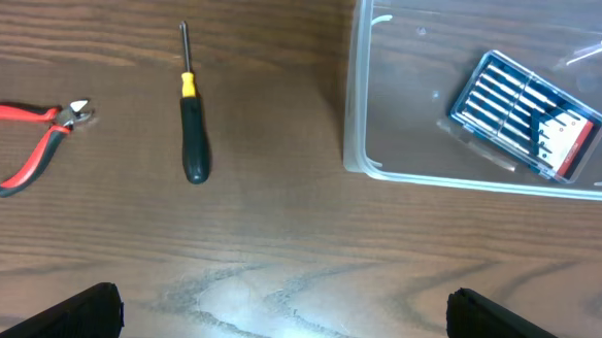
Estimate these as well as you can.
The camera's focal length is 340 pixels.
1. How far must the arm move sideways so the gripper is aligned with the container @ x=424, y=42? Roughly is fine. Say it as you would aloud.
Right: one hundred thirty-four millimetres.
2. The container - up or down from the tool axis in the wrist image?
Up.
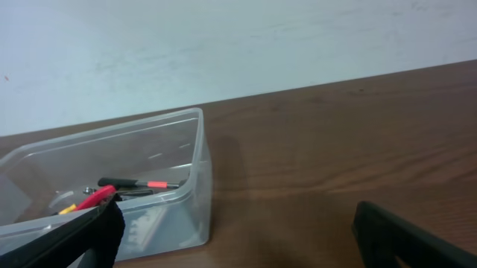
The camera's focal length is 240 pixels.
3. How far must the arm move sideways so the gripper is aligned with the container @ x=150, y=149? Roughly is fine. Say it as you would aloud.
Left: one hundred forty-one millimetres.
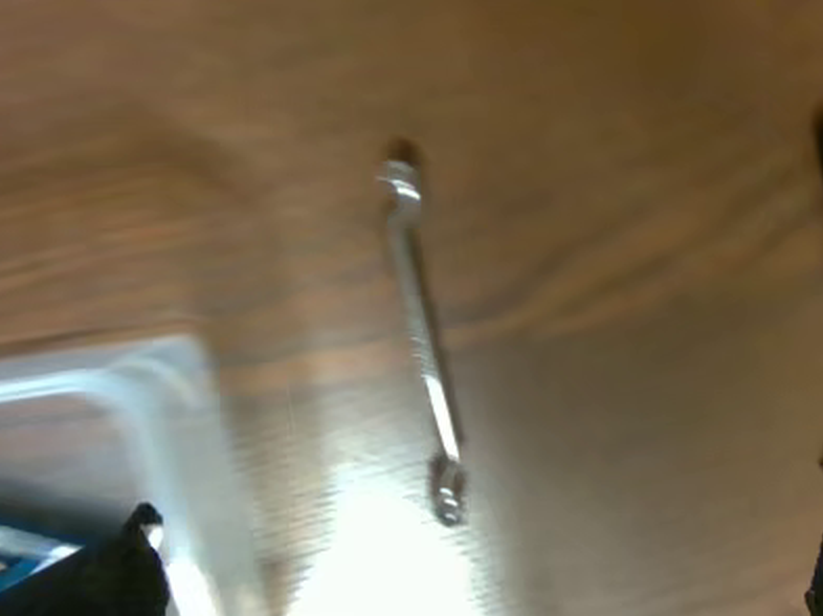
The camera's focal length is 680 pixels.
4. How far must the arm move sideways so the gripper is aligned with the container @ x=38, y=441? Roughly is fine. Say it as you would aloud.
Left: one hundred ninety-eight millimetres.
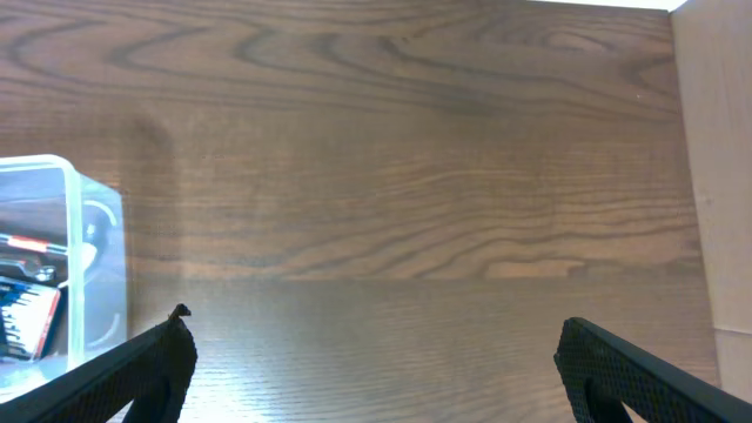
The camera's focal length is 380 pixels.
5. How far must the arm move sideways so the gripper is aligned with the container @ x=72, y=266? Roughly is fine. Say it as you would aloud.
Left: two hundred thirty-four millimetres.
